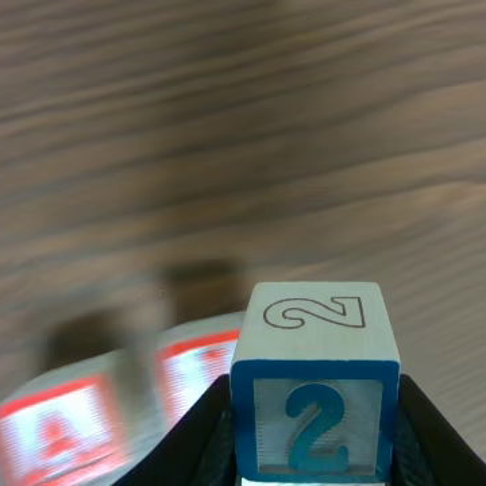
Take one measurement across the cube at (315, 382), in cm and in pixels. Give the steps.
Actual size ≈ 2.9 cm
Opposite edges: (231, 382), (398, 382)
Size in pixels = 398 - 231 = 167 px
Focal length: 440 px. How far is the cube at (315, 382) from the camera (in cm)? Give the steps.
Depth = focal length * actual size / size in pixels = 440 * 2.9 / 167 = 7.6 cm
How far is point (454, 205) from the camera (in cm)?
18.8
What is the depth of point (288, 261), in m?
0.173
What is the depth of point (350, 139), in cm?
17.9
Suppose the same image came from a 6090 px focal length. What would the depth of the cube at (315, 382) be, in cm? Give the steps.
Depth = focal length * actual size / size in pixels = 6090 * 2.9 / 167 = 105.8 cm
